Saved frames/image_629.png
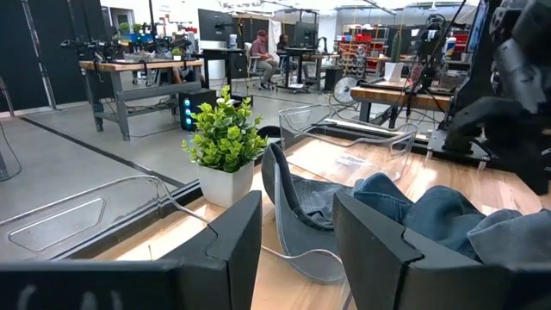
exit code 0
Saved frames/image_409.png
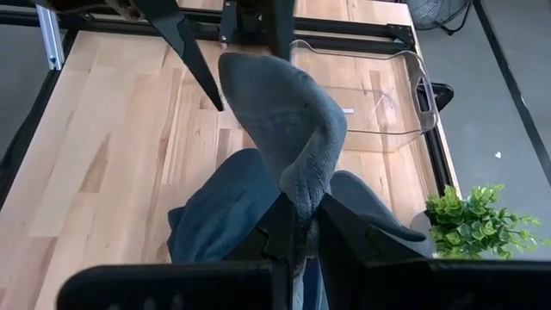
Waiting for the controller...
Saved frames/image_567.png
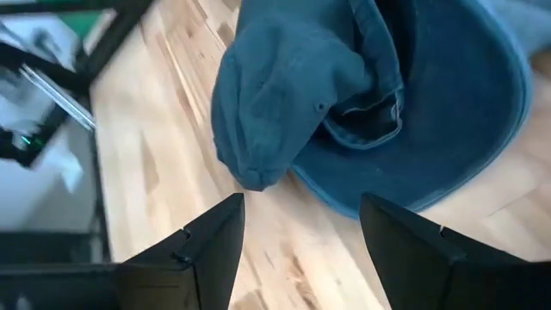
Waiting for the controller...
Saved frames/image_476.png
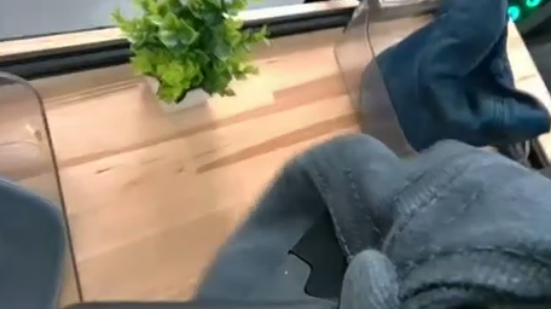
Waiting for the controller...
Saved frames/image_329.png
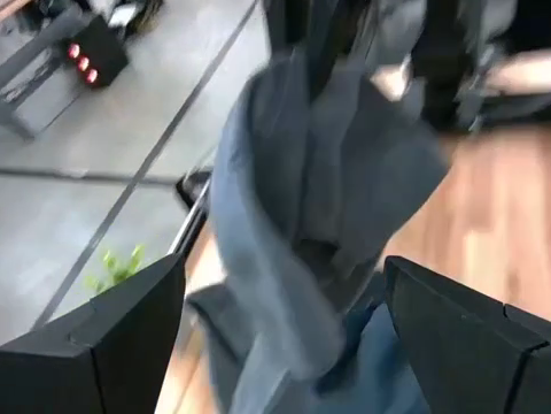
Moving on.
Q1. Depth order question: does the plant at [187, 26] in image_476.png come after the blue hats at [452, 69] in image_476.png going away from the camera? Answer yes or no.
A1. no

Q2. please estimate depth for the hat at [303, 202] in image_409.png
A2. 0.3 ft

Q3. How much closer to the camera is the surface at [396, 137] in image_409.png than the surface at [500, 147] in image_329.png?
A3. 0.4 ft

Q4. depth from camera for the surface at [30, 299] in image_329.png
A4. 6.2 ft

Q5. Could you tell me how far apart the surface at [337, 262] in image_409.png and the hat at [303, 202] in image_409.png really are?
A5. 0.1 ft

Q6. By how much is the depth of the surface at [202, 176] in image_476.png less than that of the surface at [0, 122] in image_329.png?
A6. 8.3 ft

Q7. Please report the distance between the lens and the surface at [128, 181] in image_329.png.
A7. 7.7 ft

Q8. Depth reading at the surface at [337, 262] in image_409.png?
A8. 0.2 ft

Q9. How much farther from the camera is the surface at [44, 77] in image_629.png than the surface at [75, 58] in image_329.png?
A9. 2.0 ft

